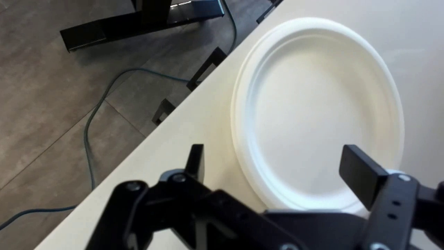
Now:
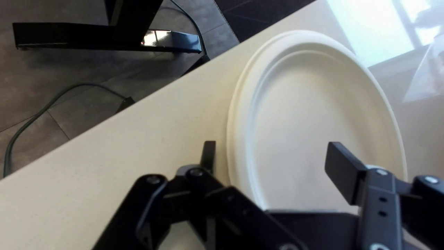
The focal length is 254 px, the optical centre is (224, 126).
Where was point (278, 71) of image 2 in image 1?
[272, 62]
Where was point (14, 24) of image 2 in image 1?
[61, 32]
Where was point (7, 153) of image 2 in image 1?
[85, 139]
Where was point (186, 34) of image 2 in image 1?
[206, 1]
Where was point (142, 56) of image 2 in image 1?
[171, 32]
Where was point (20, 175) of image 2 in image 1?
[112, 175]
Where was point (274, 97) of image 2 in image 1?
[271, 84]
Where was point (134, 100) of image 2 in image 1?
[172, 75]
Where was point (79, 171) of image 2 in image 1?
[142, 167]
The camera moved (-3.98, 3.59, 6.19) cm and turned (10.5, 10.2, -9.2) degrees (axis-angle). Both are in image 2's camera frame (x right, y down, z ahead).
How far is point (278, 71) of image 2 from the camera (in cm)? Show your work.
Match in image 1: (272, 62)
Lens distortion: small
Corrected for the turn = (272, 62) rotated by (-10.5, -10.2, 9.2) degrees = (231, 115)
Disparity in x = 231 - 278 = -47 px
Pixels from centre = 231 - 224 = 7 px
Depth = (focal length * move right - pixels from centre * move ahead) / disparity = (254 * (-3.98) - 7 * 6.19) / (-47) = (-1010.92 - 43.33) / (-47) = -1054.25 / (-47) = 22.4 cm
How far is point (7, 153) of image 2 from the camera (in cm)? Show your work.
Match in image 1: (85, 139)
Lens distortion: small
Corrected for the turn = (85, 139) rotated by (-10.5, -10.2, 9.2) degrees = (11, 161)
Disparity in y = 161 - 153 = 8 px, too small to triangulate
Depth by eye ~ 80.8 cm
